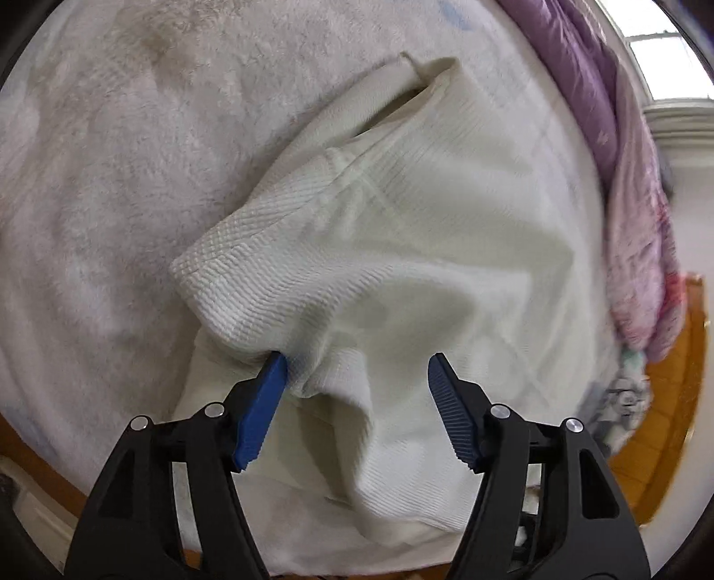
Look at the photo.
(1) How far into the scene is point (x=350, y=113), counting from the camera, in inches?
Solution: 6 in
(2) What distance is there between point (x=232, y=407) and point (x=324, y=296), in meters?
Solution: 0.06 m
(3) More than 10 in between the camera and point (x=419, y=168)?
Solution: No
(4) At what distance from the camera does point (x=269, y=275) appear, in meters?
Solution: 0.11 m
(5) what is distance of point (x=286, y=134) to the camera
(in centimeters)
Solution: 14 cm
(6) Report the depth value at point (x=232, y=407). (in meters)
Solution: 0.08 m
